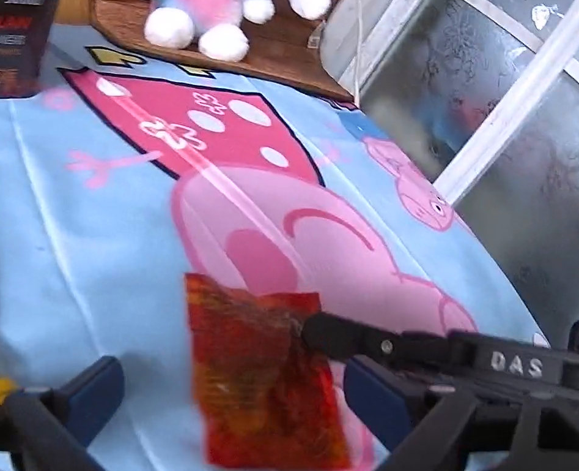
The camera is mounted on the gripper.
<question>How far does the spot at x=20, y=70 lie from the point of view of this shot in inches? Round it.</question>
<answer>approx. 8 in</answer>
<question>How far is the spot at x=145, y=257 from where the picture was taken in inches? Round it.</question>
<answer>approx. 8 in</answer>
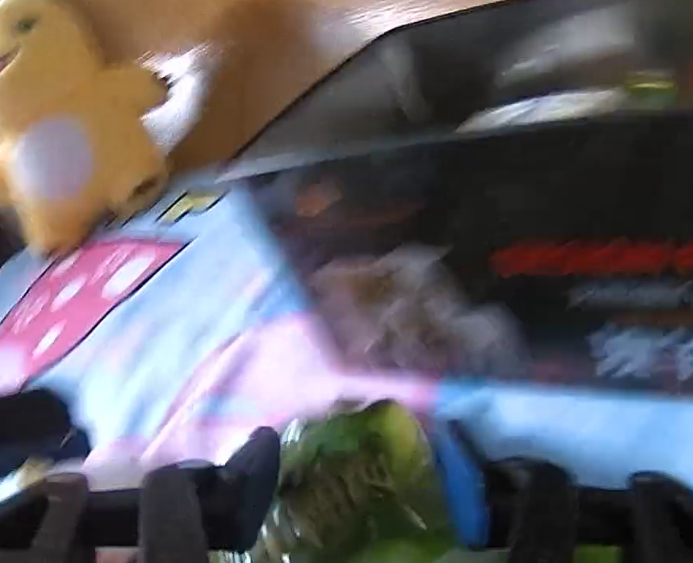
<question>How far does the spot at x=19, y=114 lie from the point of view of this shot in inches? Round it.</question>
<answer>approx. 15 in</answer>
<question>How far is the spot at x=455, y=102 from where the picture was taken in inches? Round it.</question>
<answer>approx. 10 in</answer>
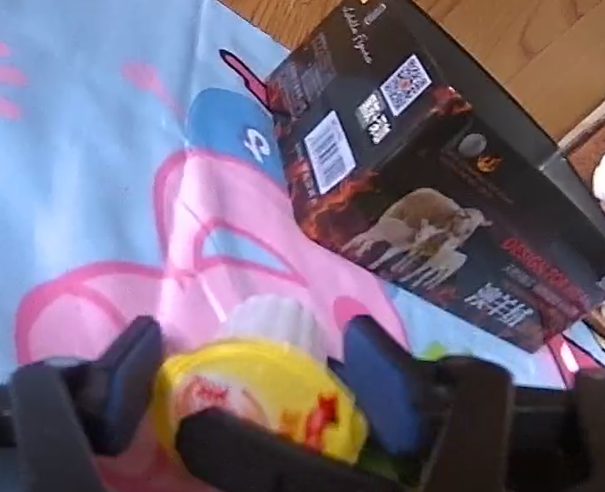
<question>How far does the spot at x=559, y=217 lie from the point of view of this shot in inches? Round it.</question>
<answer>approx. 11 in</answer>
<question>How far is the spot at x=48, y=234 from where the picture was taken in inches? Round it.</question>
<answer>approx. 6 in</answer>
